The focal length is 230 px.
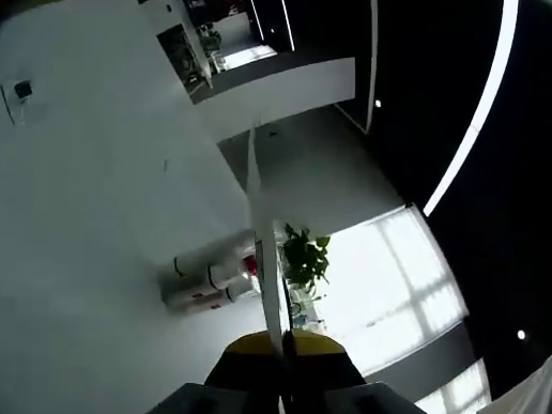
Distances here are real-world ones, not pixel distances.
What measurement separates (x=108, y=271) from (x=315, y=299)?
1.40 m

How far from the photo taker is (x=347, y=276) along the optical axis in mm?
2411

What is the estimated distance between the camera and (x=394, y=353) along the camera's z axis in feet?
6.13

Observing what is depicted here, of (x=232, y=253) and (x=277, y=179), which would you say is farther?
(x=277, y=179)

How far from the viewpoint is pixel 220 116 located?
256.8 cm

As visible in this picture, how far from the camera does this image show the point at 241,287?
293mm

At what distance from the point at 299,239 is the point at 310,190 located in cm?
186.6

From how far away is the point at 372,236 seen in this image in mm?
2584

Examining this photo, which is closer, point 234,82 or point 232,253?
point 232,253

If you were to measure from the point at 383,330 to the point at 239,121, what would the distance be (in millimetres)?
3032

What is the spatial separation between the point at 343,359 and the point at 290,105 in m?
2.99

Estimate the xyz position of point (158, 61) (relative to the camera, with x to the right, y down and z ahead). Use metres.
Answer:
(-0.378, -0.477, 0.547)

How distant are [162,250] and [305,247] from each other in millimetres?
930

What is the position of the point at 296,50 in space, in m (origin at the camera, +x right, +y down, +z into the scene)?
(0.258, -2.125, 2.525)

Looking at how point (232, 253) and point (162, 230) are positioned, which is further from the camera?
point (162, 230)

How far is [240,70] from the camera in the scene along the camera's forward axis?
8.198 feet

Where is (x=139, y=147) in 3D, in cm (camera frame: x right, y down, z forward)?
(-24.0, -11.0, 33.7)

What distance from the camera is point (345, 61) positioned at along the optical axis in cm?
229.7

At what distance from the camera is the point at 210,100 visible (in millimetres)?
2338

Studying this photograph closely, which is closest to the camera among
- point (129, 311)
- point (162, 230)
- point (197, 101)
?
point (129, 311)

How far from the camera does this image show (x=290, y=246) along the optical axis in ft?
3.83

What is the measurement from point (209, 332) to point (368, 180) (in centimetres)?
301.5

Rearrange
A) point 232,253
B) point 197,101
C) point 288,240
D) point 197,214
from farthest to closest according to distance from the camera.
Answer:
point 197,101, point 288,240, point 197,214, point 232,253
